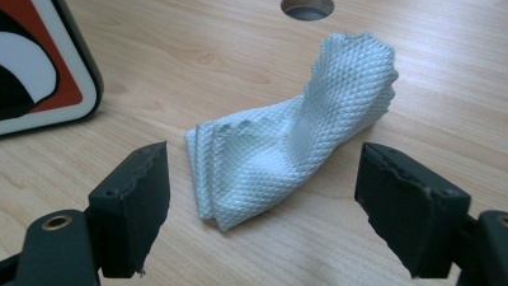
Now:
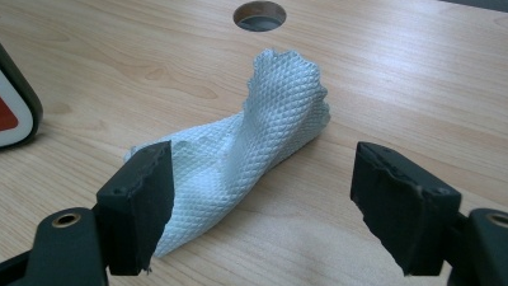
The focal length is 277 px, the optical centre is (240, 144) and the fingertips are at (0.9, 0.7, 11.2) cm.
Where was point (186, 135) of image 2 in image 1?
[244, 116]
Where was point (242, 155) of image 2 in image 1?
[310, 135]
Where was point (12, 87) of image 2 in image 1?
[82, 62]
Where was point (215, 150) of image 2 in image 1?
[275, 131]
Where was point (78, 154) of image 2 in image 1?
[136, 132]
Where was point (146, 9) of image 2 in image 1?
out of view
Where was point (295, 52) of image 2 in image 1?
[370, 35]
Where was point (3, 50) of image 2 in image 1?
[76, 26]
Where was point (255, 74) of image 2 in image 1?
[321, 57]
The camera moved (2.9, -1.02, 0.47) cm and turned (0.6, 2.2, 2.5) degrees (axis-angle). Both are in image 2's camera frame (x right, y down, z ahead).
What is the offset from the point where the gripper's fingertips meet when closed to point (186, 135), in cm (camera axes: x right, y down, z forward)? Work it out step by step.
In image 1: (244, 116)
Lens distortion: small
With the camera's turn undone = (244, 116) rotated by (-0.6, -2.2, -2.5) degrees = (232, 119)
Disparity in x = 232 - 186 = 46 px
Pixels from centre = 232 - 240 = -8 px
Depth = (focal length * move right - pixels from centre * move ahead) / disparity = (277 * 2.9 - (-8) * 0.47) / 46 = (803.3 - (-3.76)) / 46 = 807.06 / 46 = 17.5 cm
Right of the camera = (x - centre x) * depth / focal length = (186 - 240) * 17.5 / 277 = -3.4 cm
Down from the camera = (y - centre y) * depth / focal length = (135 - 144) * 17.5 / 277 = -0.6 cm
Offset = (right, down, depth) - fingertips = (-3.4, -0.6, 17.5) - (0.9, 0.7, 11.2) = (-4.3, -1.3, 6.3) cm
If I closed now, would that point be between the fingertips? no
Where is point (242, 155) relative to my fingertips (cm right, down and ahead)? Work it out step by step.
In image 1: (310, 135)
Lens distortion: small
With the camera's turn undone = (310, 135) rotated by (-0.6, -2.2, -2.5) degrees = (298, 135)
Disparity in x = 298 - 242 = 56 px
Pixels from centre = 298 - 240 = 58 px
Depth = (focal length * move right - pixels from centre * move ahead) / disparity = (277 * 2.9 - 58 * 0.47) / 56 = (803.3 - 27.26) / 56 = 776.04 / 56 = 13.9 cm
Right of the camera = (x - centre x) * depth / focal length = (242 - 240) * 13.9 / 277 = 0.1 cm
Down from the camera = (y - centre y) * depth / focal length = (155 - 144) * 13.9 / 277 = 0.6 cm
Offset = (right, down, depth) - fingertips = (0.1, 0.6, 13.9) - (0.9, 0.7, 11.2) = (-0.8, -0.1, 2.7) cm
If I closed now, would that point be between the fingertips? no
